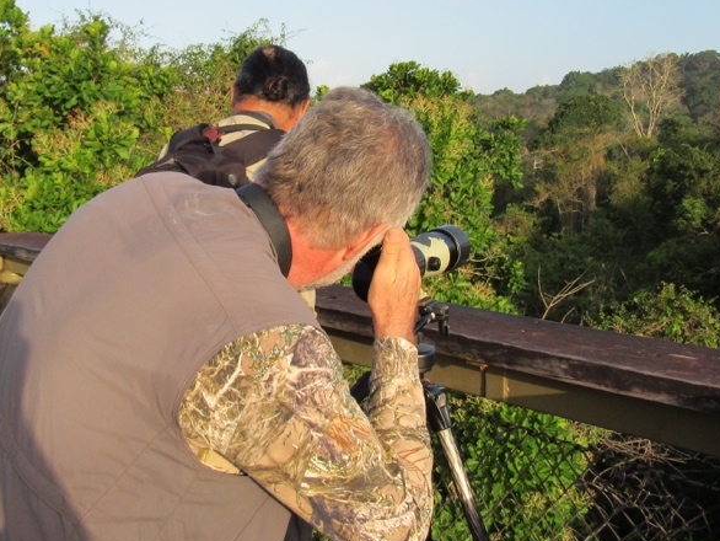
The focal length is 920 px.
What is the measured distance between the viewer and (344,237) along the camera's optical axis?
1.27 meters

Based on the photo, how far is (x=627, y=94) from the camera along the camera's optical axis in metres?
51.7

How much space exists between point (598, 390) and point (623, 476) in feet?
0.93

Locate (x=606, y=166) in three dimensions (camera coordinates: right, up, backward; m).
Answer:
(9.11, 3.87, -34.50)

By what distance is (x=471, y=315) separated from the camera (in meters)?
2.06

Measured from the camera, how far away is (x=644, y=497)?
112 inches

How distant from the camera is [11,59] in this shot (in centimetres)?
686

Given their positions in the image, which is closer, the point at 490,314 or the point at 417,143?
the point at 417,143

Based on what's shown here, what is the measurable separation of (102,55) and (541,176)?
32.9 meters

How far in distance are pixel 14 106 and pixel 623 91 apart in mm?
51035

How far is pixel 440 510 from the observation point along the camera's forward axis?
2897 mm

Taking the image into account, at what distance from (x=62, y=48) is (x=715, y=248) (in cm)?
2134

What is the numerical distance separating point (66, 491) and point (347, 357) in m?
1.12

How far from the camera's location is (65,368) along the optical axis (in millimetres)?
1147

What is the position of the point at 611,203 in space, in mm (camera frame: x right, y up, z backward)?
(8727, 2357, -32509)

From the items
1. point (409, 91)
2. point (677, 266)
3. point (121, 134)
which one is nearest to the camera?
point (121, 134)

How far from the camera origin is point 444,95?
886 cm

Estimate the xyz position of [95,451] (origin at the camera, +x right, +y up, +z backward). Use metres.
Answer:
(-0.33, -0.22, -1.14)

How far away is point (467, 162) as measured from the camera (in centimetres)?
874

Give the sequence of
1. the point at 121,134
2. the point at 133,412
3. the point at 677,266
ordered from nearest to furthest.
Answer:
1. the point at 133,412
2. the point at 121,134
3. the point at 677,266

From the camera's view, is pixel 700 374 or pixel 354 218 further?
pixel 700 374

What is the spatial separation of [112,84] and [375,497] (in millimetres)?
6230

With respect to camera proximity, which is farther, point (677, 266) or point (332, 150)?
point (677, 266)
